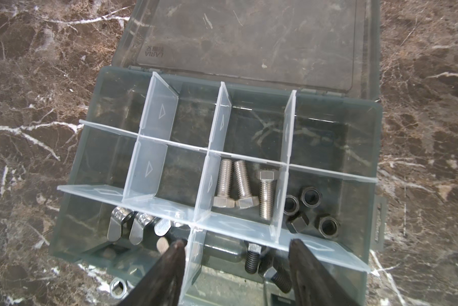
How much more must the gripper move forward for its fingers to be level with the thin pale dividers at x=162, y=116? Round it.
Approx. 0.13 m.
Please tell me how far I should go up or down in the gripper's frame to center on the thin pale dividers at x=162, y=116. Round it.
Go 0.03 m up.
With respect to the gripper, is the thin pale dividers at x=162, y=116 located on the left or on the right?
Easy: left.
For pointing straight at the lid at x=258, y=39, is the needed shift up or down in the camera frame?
Go up.
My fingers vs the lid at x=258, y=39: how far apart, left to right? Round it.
0.03 m to the right, more or less.
